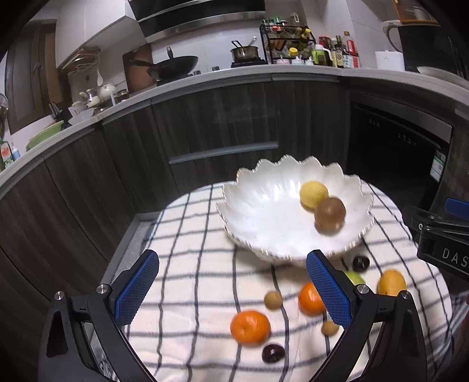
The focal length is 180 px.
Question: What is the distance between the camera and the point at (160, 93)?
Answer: The point at (160, 93) sits 701 millimetres from the camera.

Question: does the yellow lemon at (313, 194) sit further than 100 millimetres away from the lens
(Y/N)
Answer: Y

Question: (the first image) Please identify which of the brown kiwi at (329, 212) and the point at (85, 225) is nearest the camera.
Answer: Of the two, the brown kiwi at (329, 212) and the point at (85, 225), the one nearest the camera is the brown kiwi at (329, 212).

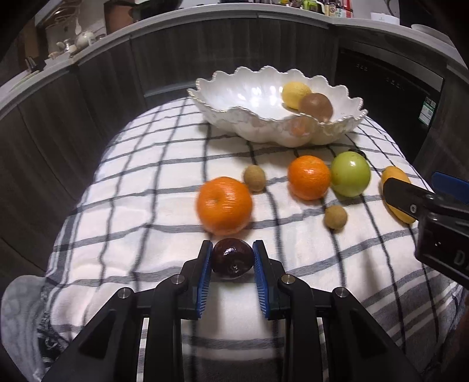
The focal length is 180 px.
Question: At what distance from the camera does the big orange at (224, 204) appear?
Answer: The big orange at (224, 204) has a depth from the camera of 133 millimetres.

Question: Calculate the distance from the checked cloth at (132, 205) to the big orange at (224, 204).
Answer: The estimated distance from the big orange at (224, 204) to the checked cloth at (132, 205) is 117 millimetres.

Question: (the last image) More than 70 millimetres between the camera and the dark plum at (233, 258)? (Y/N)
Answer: Y

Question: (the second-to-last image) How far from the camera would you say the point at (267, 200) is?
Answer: The point at (267, 200) sits 396 millimetres from the camera.

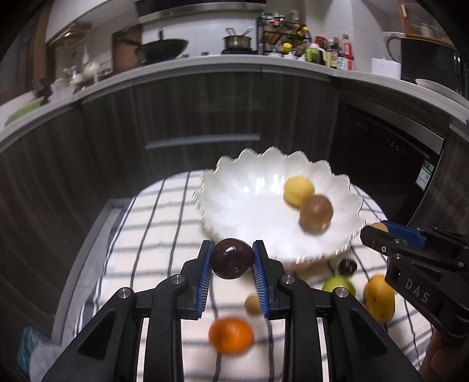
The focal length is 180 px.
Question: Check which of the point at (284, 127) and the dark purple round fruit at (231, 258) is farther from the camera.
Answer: Comparing the dark purple round fruit at (231, 258) and the point at (284, 127), the more distant object is the point at (284, 127).

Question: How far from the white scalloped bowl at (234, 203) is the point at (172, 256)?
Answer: Measured point to point, the point at (172, 256) and the white scalloped bowl at (234, 203) are 152 millimetres apart.

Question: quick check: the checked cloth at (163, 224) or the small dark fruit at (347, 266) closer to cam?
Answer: Between the checked cloth at (163, 224) and the small dark fruit at (347, 266), the one that comes first in depth is the small dark fruit.

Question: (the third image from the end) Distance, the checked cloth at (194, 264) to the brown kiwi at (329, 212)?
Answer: Measured in 3D, the distance from the checked cloth at (194, 264) to the brown kiwi at (329, 212) is 251 millimetres.

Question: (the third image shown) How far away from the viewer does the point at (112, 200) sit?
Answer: The z-distance from the camera to the point at (112, 200) is 1024 millimetres.

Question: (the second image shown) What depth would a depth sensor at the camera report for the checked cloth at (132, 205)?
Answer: The depth at the checked cloth at (132, 205) is 181 millimetres.

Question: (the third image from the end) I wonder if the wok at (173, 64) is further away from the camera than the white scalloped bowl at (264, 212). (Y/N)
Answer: Y

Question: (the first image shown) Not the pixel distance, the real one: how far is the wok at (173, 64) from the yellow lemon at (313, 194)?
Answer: The estimated distance from the yellow lemon at (313, 194) to the wok at (173, 64) is 998 millimetres.

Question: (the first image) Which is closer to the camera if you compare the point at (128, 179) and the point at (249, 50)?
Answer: Of the point at (128, 179) and the point at (249, 50), the one in front from the camera's view is the point at (249, 50).

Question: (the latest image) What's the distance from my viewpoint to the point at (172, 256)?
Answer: Measured from the camera, the point at (172, 256) is 262 millimetres away.

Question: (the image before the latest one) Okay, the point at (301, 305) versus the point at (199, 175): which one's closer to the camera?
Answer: Between the point at (301, 305) and the point at (199, 175), the lens is nearest to the point at (301, 305).

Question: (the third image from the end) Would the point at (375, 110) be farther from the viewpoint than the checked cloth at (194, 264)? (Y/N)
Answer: Y

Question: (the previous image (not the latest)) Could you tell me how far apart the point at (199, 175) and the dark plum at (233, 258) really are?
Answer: Between the point at (199, 175) and the dark plum at (233, 258), the distance is 127 millimetres.

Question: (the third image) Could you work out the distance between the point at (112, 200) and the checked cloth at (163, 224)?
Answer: The real-world distance between the point at (112, 200) and the checked cloth at (163, 224) is approximately 985 millimetres.

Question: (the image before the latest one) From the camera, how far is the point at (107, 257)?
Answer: Relative to the camera, the point at (107, 257) sits at a depth of 139 millimetres.

